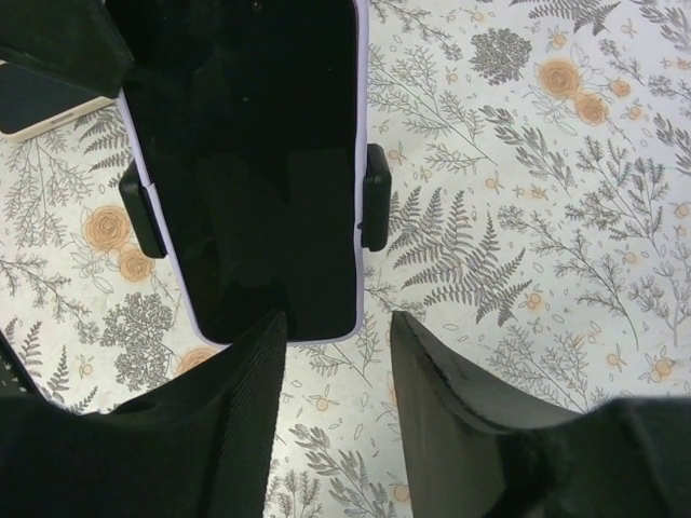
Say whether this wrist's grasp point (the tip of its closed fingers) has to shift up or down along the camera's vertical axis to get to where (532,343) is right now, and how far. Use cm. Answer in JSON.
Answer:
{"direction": "down", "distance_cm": 4.9}

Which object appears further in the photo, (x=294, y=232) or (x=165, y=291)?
(x=165, y=291)

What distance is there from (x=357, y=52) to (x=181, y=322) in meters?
0.297

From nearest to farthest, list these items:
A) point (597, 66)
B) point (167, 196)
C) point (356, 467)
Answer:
point (167, 196)
point (356, 467)
point (597, 66)

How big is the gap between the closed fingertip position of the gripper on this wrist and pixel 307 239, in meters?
0.039

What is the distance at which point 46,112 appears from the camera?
397mm

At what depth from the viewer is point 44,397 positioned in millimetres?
358

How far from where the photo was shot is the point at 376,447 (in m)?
0.359

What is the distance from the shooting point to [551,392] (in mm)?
373

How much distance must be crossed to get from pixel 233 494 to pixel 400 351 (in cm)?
5.8

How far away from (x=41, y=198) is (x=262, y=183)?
13.04 inches

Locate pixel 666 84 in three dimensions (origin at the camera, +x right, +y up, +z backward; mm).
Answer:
(302, 164, -439)

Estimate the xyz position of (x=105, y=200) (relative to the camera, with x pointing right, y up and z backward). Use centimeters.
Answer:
(-20.5, 5.0, -39.4)

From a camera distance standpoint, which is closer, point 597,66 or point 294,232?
point 294,232

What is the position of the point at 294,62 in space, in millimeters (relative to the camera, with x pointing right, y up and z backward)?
(-15, 57, -134)

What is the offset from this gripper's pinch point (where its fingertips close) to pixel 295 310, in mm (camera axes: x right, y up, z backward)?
(-19, -2, -48)

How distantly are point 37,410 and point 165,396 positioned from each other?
0.159 ft

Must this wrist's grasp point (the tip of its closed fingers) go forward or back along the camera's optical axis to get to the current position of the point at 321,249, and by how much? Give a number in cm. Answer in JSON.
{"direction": "forward", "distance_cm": 2.8}

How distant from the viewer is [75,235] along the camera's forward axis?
0.387 meters

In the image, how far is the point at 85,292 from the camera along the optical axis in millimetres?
377

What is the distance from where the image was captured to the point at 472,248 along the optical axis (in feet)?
1.302

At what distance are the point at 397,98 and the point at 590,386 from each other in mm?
295

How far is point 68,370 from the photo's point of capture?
1.190ft

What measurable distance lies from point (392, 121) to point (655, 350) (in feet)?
0.966

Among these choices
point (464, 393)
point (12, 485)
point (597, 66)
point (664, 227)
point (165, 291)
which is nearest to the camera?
point (12, 485)

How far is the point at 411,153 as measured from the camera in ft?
1.358

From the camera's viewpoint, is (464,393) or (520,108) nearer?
(464,393)
